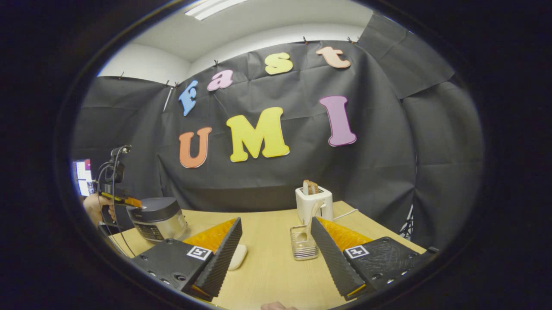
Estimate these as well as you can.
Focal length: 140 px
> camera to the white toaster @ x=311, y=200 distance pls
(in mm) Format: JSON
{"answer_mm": 487}
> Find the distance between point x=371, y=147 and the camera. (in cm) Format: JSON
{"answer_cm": 62.1}
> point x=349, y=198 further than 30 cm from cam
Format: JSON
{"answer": true}
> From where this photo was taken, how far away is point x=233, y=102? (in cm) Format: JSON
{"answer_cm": 82.2}
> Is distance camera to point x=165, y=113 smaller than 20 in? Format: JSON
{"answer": false}
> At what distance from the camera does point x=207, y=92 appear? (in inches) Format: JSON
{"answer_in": 35.1}
